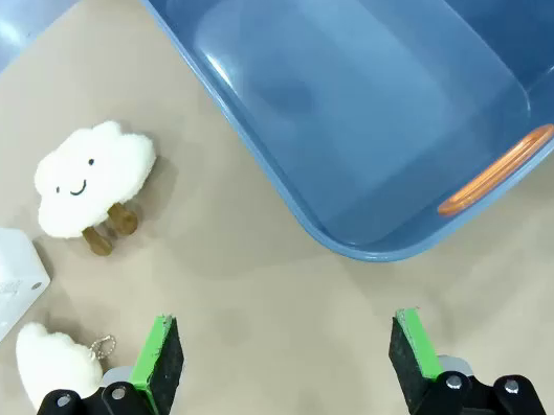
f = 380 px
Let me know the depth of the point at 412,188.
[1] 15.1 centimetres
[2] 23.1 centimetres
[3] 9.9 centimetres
2
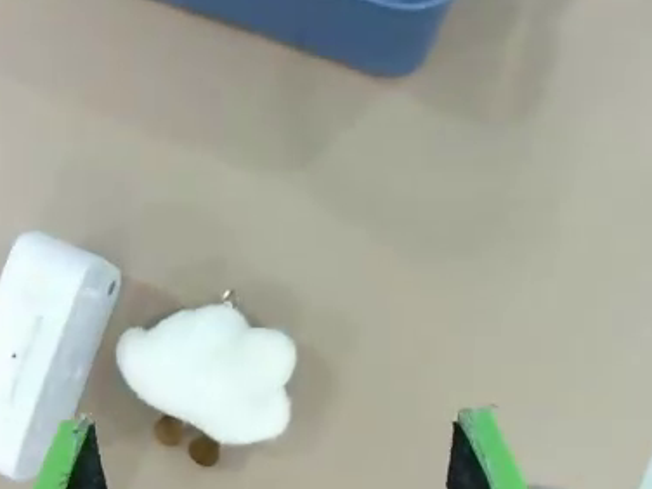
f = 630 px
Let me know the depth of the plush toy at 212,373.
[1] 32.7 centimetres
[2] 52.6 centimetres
1
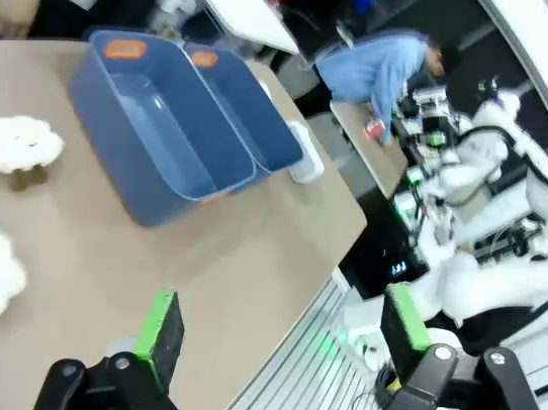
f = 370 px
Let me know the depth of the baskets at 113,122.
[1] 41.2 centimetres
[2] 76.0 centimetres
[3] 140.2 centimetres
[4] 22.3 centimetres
1
